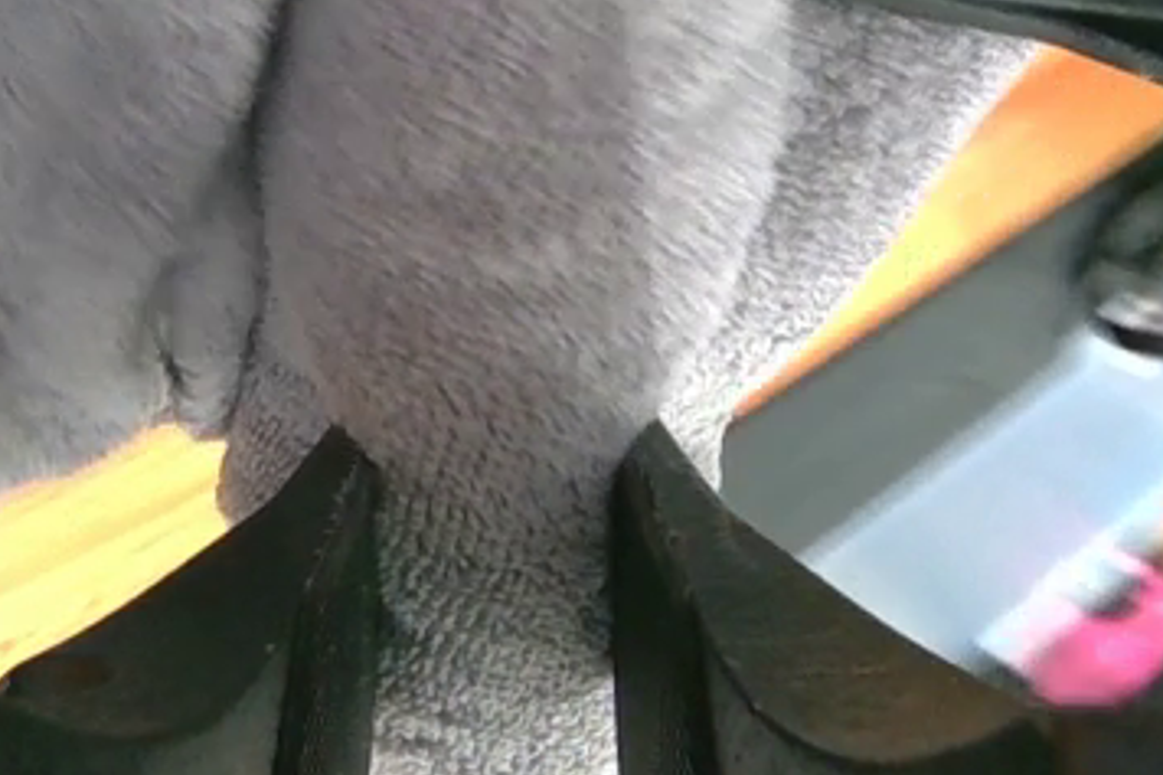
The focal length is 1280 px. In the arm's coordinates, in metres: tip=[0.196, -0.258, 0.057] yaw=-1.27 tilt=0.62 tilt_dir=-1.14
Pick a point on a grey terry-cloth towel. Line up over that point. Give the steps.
Grey terry-cloth towel: at (445, 210)
Going straight down, the gripper lands at: (286, 183)
Offset right in the picture ≈ -0.011 m, after correcting for the viewing angle (in raw pixels, the point is right of the landing spot)
Offset up in the picture ≈ 0.046 m, after correcting for the viewing angle (in raw pixels, the point is below the landing spot)
Picture right, in the arm's axes = (cos(yaw), sin(yaw)) = (cos(-1.27), sin(-1.27)) = (0.296, -0.955)
Picture up, in the arm's axes = (-sin(yaw), cos(yaw)) = (0.955, 0.296)
Move = offset right · picture right + offset up · picture up = -0.011 · (0.296, -0.955) + 0.046 · (0.955, 0.296) = (0.041, 0.024) m
Goal = tip + move = (0.196, -0.258) + (0.041, 0.024) = (0.237, -0.234) m
Length of the move = √(0.041² + 0.024²) = 0.048 m
Lined up before moving (within 0.02 m)? 0.048 ≥ 0.02, so no
